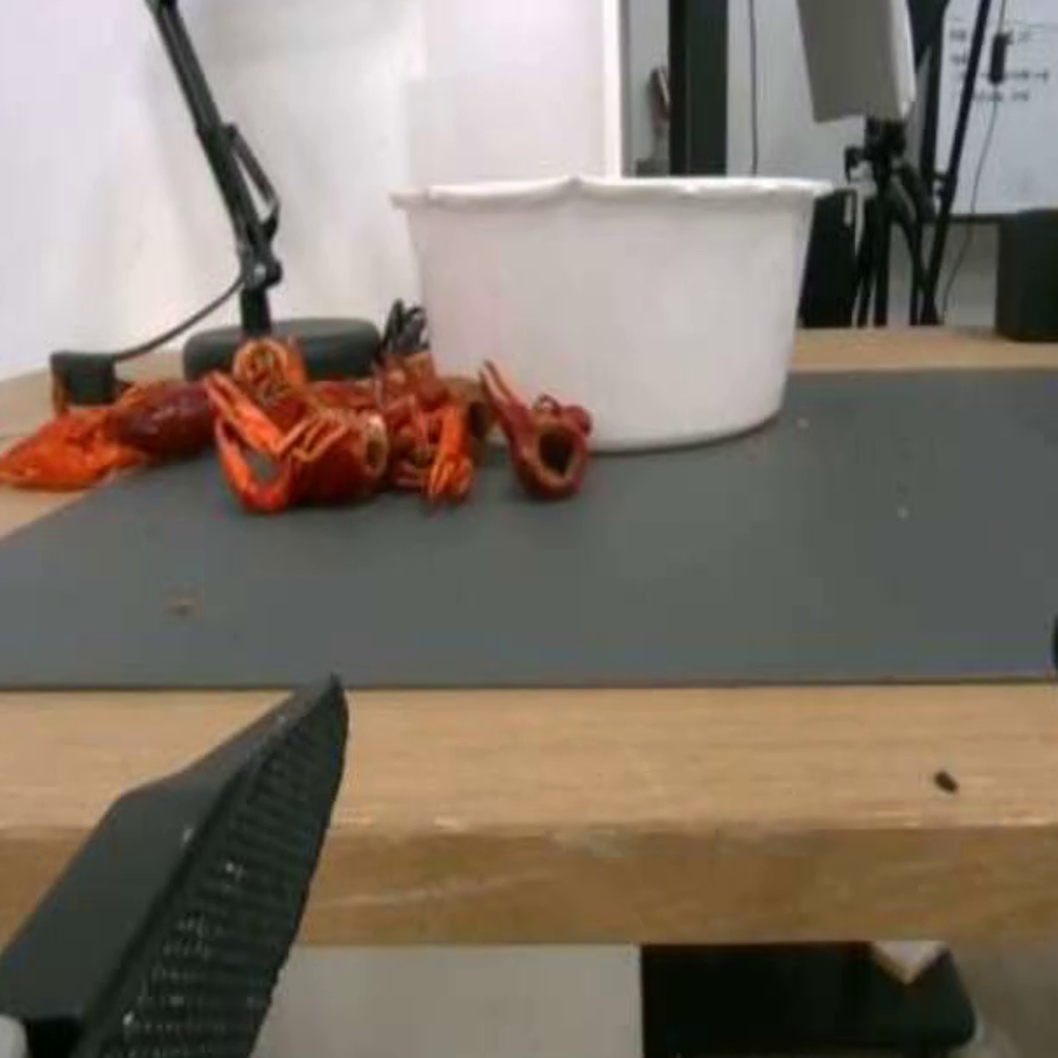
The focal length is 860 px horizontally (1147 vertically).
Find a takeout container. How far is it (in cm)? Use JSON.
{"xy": [639, 299], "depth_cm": 36.9}
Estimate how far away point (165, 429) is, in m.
0.409
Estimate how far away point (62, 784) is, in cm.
18.7
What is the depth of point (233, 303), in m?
0.791
